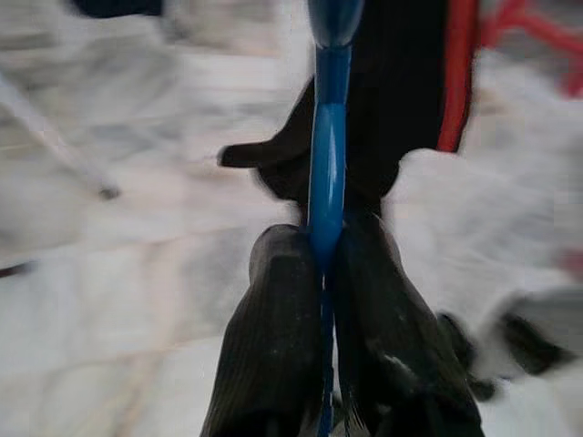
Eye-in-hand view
closer one? the blue bar at pixel (327, 174) / the point at (460, 221)
=> the blue bar at pixel (327, 174)
Tell me how far it is between the point at (108, 194) and the blue bar at pixel (327, 174).
=> approx. 0.983 meters
How far away does the point at (169, 281) sit from the point where this was shot?
=> approx. 0.884 meters
Find the real distance, not the image one, between the point at (111, 267) and the point at (336, 97).
=> approx. 0.940 meters
Could you check if the point at (554, 243) is closer to the camera than 2 meters? Reply YES or NO.
=> YES
Give the depth of the point at (336, 97) relative to the camera.
=> approx. 0.089 meters
What's the z-distance of the point at (111, 267) from the camera?
=> approx. 0.894 meters
Quick one: depth of the point at (72, 258)?
=> approx. 0.902 meters
